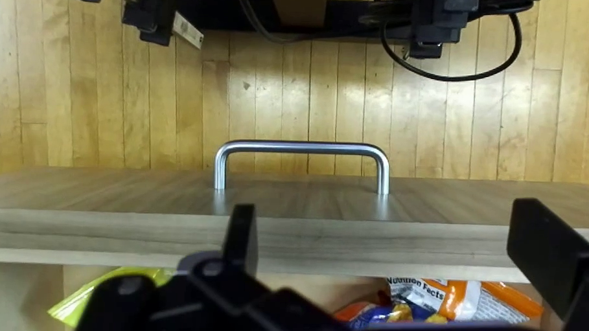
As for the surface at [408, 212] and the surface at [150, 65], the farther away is the surface at [150, 65].
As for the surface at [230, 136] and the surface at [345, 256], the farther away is the surface at [230, 136].
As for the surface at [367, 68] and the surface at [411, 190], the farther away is the surface at [367, 68].
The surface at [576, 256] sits 120 millimeters from the camera.
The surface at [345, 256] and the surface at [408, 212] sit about 43 millimeters from each other.
